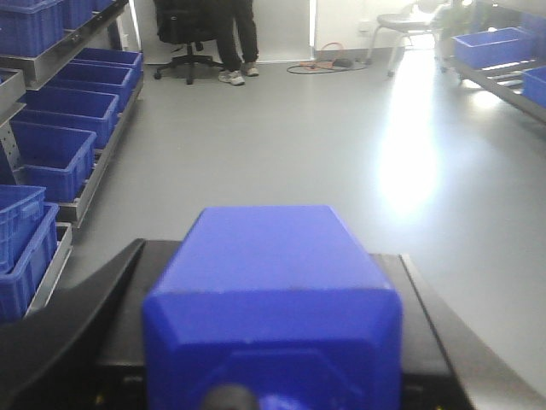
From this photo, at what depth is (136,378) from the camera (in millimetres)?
74

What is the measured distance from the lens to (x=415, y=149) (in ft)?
7.82

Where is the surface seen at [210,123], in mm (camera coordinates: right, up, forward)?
(-350, 398, 2755)

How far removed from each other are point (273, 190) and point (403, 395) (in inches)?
77.37

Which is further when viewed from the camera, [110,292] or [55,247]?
[55,247]

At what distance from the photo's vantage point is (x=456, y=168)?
2.19 m

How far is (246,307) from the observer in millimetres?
69

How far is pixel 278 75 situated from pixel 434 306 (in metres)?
3.67

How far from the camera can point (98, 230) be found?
178.8 centimetres

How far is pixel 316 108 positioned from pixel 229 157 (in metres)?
0.92

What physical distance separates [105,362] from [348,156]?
231.4 centimetres

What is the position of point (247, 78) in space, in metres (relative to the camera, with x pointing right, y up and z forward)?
(-0.136, 0.901, 3.580)

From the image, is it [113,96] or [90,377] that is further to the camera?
[113,96]

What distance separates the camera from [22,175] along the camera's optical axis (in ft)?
4.67

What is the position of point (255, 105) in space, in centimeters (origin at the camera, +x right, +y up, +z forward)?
(-5.9, 56.6, 302.3)

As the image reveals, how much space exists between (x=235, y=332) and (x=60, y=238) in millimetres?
1529

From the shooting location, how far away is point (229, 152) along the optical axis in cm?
239.0

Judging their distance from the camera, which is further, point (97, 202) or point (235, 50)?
point (235, 50)

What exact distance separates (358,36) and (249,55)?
3.559 ft

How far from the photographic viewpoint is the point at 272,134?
8.500 ft

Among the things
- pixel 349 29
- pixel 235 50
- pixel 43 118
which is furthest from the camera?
pixel 349 29

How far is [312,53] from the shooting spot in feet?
12.98

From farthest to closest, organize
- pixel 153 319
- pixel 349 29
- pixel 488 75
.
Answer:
1. pixel 349 29
2. pixel 488 75
3. pixel 153 319
